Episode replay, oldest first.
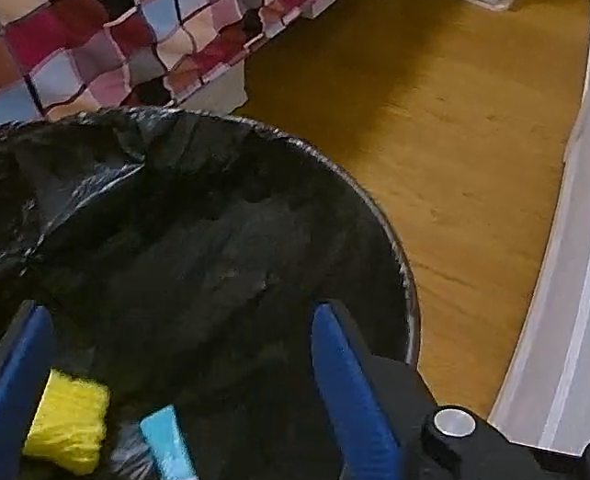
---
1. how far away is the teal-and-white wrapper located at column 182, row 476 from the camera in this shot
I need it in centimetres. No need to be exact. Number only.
30
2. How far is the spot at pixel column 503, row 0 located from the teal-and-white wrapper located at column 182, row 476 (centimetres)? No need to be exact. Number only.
164
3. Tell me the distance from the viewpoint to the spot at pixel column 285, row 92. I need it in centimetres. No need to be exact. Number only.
125
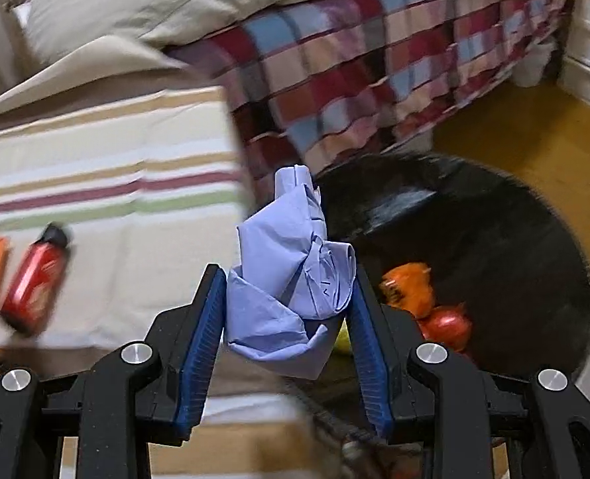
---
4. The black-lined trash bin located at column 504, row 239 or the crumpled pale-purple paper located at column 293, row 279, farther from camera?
black-lined trash bin
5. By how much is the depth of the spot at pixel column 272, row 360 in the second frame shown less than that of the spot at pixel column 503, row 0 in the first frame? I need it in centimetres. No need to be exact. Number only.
141
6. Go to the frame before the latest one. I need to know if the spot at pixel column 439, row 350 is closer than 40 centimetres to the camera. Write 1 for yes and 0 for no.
0
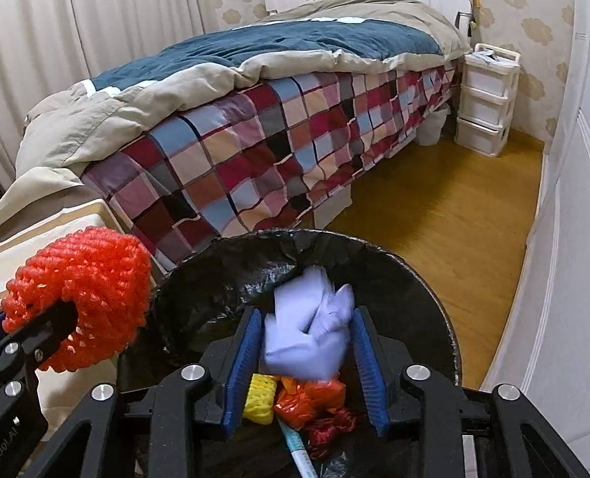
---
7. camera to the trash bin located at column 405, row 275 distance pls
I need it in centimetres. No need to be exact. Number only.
25
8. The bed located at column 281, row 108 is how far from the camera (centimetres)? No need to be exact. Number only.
59
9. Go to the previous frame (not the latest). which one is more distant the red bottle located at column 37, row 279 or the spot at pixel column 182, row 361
red bottle located at column 37, row 279
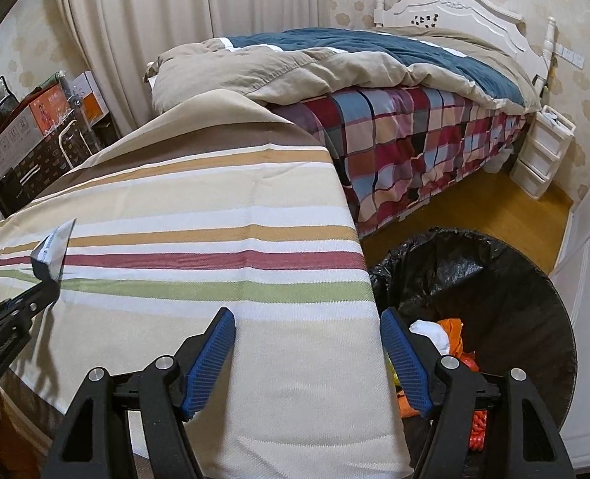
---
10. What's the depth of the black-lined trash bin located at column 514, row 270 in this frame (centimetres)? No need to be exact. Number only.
21
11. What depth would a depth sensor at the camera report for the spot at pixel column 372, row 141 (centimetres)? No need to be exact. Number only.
43
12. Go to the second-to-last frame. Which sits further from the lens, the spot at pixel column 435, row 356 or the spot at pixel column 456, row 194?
spot at pixel column 456, row 194
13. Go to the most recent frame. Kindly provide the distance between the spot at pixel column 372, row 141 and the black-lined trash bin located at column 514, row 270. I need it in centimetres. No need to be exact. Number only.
33
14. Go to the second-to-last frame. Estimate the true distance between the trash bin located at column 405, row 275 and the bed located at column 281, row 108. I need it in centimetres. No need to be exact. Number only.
47
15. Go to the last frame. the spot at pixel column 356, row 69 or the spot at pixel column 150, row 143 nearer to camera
spot at pixel column 150, row 143
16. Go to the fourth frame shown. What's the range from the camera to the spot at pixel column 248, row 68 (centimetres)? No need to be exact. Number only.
30
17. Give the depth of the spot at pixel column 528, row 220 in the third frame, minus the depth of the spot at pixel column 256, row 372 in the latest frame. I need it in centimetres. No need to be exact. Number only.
91
